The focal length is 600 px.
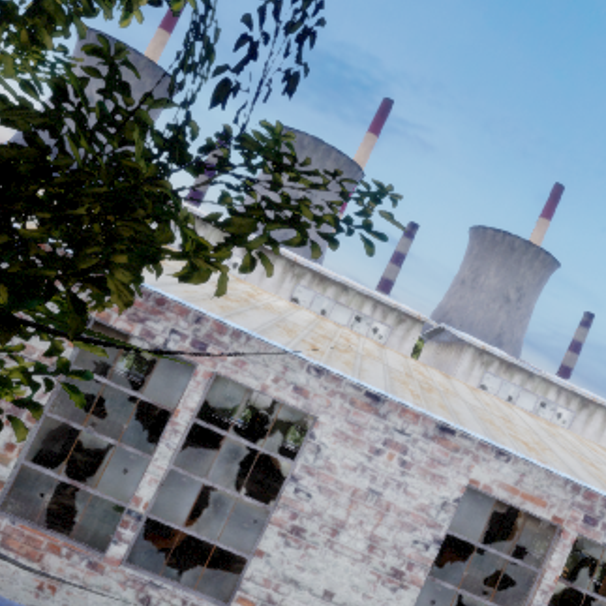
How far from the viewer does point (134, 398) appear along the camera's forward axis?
72.2ft

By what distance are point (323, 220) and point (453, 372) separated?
29.4 meters

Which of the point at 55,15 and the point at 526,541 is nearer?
the point at 55,15

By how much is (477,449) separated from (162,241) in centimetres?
807

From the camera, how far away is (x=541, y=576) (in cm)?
898

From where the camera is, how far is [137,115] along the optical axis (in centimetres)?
472

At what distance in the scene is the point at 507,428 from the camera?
35.4 feet

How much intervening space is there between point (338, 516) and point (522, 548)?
1130cm

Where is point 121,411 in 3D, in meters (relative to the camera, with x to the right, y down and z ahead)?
(-5.58, 3.53, 20.54)

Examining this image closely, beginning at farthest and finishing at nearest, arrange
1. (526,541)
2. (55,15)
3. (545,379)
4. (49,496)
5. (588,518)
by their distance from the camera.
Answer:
(545,379)
(526,541)
(49,496)
(588,518)
(55,15)

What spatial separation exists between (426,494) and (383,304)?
22.7 m

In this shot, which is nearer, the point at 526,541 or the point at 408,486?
the point at 408,486

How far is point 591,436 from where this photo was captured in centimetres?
3024

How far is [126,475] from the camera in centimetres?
1046

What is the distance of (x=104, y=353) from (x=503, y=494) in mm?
6559

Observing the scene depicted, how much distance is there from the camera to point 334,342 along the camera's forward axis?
11999 mm

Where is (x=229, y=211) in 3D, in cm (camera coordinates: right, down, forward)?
(-38, -51, 354)

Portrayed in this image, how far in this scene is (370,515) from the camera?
9.16 metres

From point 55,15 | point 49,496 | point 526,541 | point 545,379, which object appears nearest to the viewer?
point 55,15

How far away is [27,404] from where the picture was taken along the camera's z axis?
471cm

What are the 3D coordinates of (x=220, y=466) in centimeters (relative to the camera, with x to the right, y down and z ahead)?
(-246, 528, 2001)

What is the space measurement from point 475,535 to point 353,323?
4850cm

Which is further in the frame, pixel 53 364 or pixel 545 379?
pixel 545 379
